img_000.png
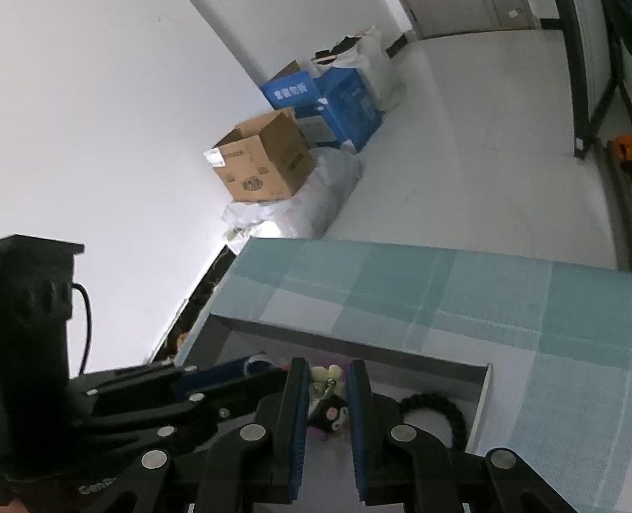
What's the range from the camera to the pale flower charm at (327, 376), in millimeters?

121

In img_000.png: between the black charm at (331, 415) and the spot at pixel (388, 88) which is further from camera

spot at pixel (388, 88)

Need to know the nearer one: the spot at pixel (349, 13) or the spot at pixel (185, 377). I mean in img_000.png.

spot at pixel (185, 377)

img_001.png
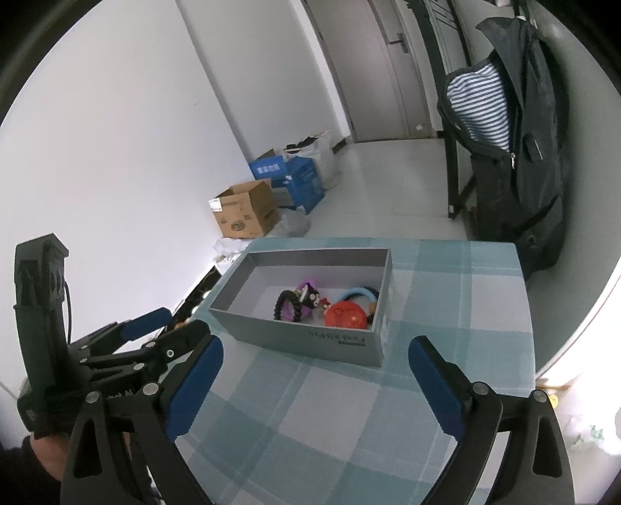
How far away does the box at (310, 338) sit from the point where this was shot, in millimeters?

199

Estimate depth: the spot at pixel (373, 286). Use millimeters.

262

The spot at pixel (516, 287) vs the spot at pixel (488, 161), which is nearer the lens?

spot at pixel (516, 287)

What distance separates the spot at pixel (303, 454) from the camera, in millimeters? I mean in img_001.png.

159

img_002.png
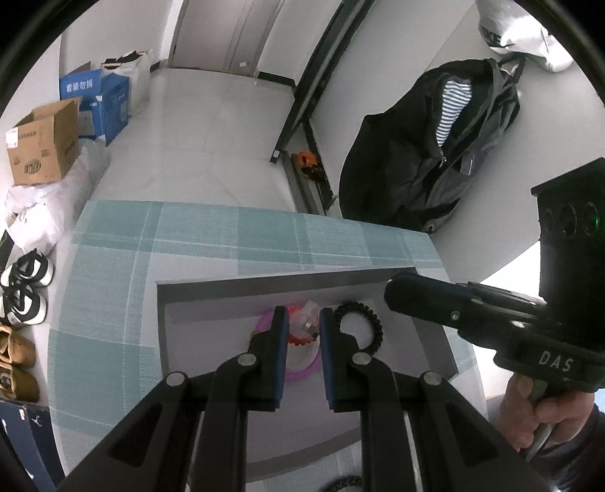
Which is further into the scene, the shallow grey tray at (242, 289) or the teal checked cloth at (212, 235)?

teal checked cloth

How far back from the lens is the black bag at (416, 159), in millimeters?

320

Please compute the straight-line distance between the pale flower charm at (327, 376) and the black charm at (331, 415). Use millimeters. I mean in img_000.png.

50

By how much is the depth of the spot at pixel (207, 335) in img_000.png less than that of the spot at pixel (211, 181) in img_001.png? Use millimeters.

854

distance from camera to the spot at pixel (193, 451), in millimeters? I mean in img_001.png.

174

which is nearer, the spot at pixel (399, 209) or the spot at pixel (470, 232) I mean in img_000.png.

spot at pixel (470, 232)

